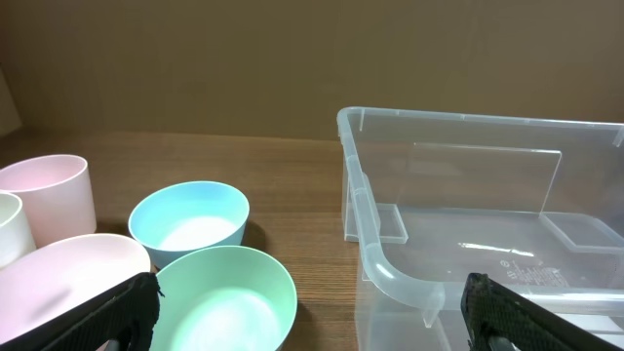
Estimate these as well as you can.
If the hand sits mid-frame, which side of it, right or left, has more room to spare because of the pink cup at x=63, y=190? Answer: right
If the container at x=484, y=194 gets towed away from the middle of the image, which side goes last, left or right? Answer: left
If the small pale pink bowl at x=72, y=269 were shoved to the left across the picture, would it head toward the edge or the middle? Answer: the edge
